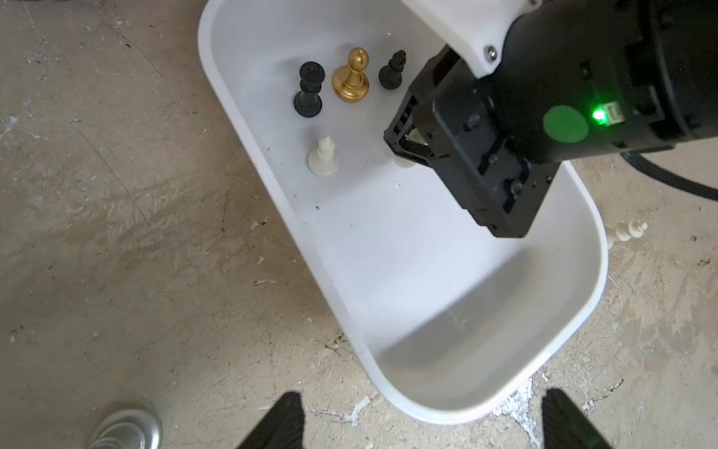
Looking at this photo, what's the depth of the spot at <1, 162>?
About 23.5 centimeters

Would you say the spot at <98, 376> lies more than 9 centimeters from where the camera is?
Yes

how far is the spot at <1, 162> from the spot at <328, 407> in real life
About 20.9 centimeters

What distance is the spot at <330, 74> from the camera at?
About 27.6 centimeters

